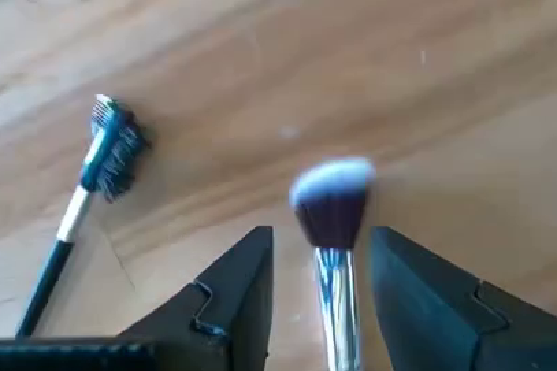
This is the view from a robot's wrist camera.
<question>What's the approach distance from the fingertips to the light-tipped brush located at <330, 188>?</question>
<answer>3.6 cm</answer>
